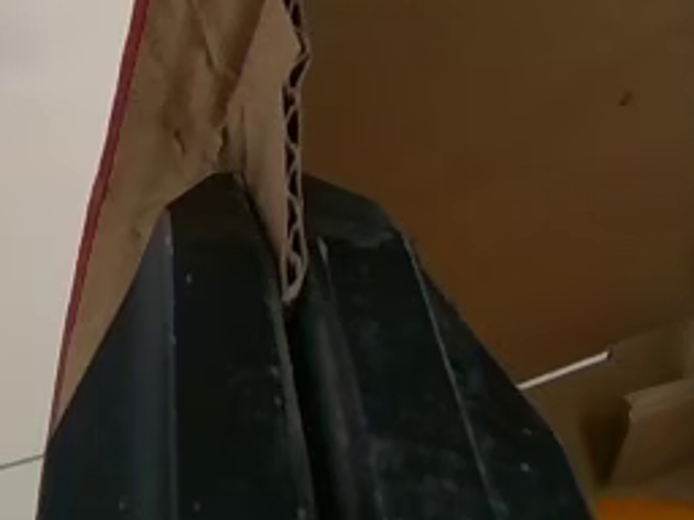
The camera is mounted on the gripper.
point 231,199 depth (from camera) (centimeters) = 8.0
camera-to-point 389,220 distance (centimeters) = 7.9
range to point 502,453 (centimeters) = 6.7
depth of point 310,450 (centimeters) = 6.7
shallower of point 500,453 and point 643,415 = point 500,453
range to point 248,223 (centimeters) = 7.7
